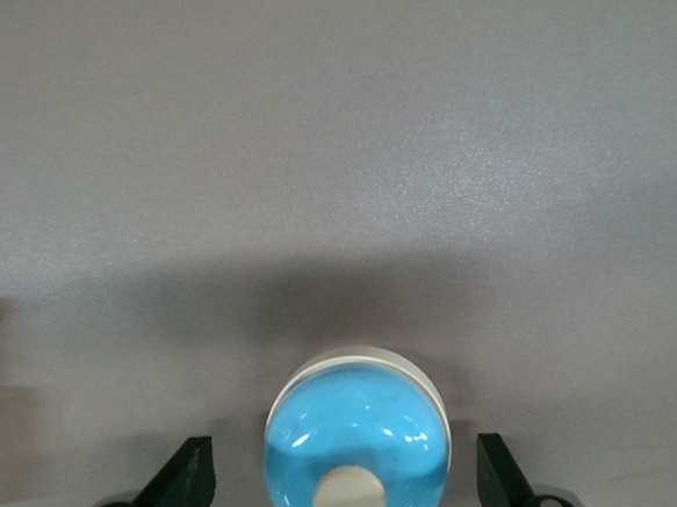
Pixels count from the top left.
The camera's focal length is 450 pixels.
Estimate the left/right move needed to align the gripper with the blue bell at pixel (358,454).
right 0.006 m
